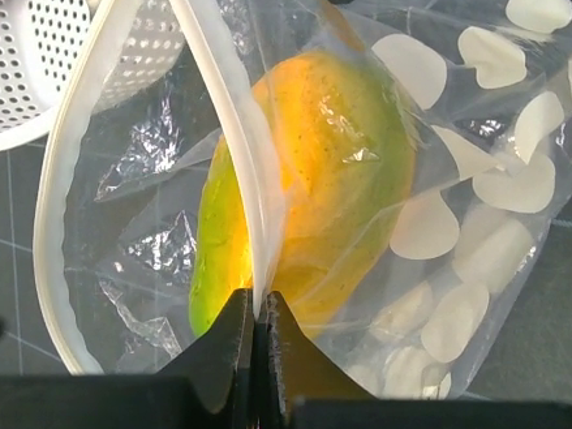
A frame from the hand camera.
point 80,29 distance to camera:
419 millimeters.
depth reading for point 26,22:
446 millimeters.
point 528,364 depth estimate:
281 millimeters.
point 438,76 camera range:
290 millimeters.
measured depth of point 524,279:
277 millimeters.
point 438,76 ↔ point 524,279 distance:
121 millimeters.
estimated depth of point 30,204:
493 millimeters.
